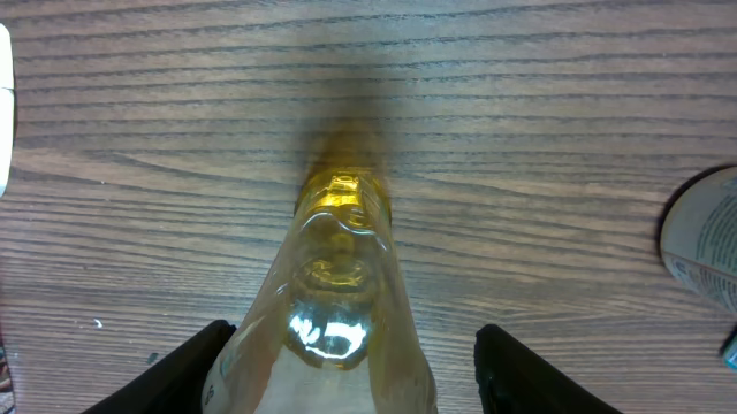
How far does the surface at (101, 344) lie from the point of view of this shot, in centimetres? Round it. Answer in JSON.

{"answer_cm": 21}

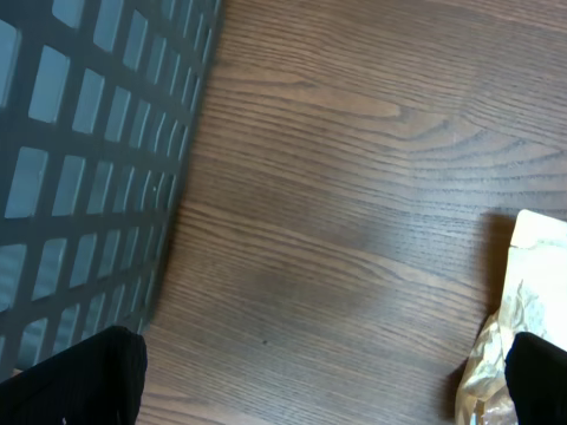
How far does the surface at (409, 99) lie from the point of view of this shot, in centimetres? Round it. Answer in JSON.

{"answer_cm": 30}

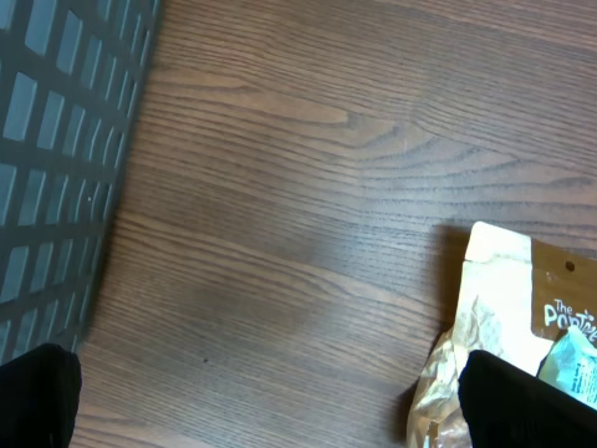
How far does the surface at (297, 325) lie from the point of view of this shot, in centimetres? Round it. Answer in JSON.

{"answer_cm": 32}

